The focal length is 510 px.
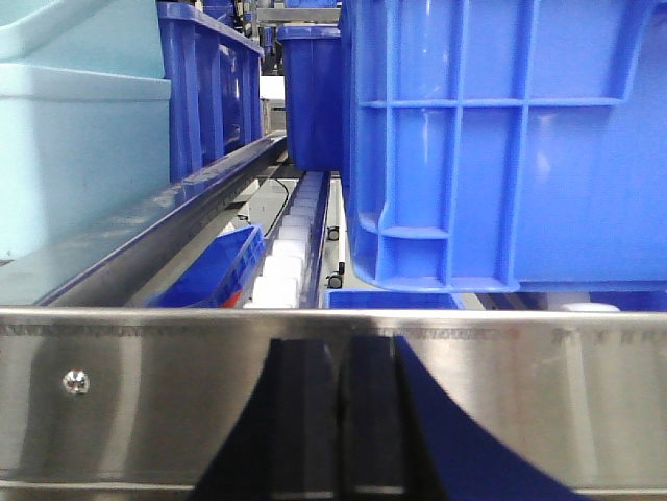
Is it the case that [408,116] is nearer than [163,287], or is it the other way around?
[408,116]

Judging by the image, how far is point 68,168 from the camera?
301mm

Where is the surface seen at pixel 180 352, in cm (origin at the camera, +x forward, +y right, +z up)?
(18.4, -5.4, -4.3)

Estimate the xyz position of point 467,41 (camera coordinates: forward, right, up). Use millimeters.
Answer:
(207, 54, 77)

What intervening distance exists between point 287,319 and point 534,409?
0.093 metres

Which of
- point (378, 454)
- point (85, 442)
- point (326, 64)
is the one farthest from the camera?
point (326, 64)

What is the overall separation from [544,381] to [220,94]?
0.522m

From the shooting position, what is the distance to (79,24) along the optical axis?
31.2 cm

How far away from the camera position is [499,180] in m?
0.223

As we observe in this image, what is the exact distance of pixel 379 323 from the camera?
0.189 m

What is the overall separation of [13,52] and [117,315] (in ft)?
0.542

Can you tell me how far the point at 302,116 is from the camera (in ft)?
2.130

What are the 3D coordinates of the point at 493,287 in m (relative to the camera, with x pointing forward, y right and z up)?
(0.231, 0.072, -0.025)

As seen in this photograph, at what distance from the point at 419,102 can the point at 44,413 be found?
176 millimetres

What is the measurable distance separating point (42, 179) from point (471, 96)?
8.82 inches

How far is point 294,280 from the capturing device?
30.3cm

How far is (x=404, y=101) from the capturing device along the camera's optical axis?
0.216m

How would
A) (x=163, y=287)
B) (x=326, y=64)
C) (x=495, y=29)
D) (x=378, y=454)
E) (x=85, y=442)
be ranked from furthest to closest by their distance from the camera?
1. (x=326, y=64)
2. (x=163, y=287)
3. (x=495, y=29)
4. (x=85, y=442)
5. (x=378, y=454)

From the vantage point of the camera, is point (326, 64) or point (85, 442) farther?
point (326, 64)

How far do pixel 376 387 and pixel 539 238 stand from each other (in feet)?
0.540

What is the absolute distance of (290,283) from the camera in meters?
0.297

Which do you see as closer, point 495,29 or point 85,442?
point 85,442

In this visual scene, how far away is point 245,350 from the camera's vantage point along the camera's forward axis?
19.2 centimetres
